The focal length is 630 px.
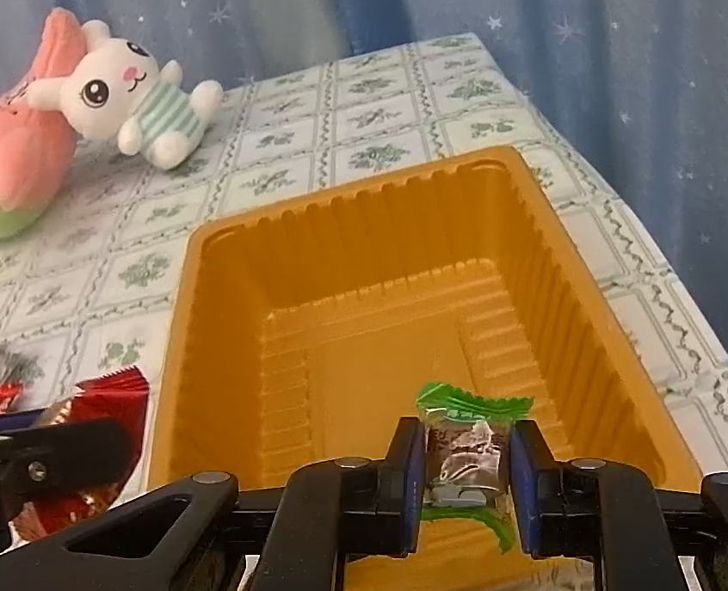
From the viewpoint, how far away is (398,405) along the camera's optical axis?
34.4 cm

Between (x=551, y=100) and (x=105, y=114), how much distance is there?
0.589m

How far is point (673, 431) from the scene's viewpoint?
21.1 centimetres

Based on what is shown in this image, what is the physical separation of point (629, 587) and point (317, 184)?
49.7 cm

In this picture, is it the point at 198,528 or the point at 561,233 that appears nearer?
the point at 198,528

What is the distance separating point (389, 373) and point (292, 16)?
551mm

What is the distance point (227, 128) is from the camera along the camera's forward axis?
681 mm

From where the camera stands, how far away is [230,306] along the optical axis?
0.393 meters

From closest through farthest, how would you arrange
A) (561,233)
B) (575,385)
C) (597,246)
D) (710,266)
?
1. (575,385)
2. (561,233)
3. (597,246)
4. (710,266)

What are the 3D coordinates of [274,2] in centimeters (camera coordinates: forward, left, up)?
(74.2, 12.1, 36.0)

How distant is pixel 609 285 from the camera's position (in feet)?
1.197

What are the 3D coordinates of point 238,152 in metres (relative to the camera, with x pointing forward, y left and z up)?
(0.626, 0.127, 0.140)

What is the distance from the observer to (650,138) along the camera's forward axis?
2.706 ft

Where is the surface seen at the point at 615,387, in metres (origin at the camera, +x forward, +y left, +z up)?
(0.242, -0.099, -0.037)

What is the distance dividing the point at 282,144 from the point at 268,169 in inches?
1.95

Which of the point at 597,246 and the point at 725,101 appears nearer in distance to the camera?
the point at 597,246

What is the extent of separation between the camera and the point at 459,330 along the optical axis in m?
0.373

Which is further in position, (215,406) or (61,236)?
(61,236)

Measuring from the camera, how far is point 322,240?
0.408 metres

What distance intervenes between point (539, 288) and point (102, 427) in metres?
0.236

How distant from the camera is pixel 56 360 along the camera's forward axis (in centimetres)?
45.3

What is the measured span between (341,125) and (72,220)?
0.294 metres

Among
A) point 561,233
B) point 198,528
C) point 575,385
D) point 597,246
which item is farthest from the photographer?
point 597,246
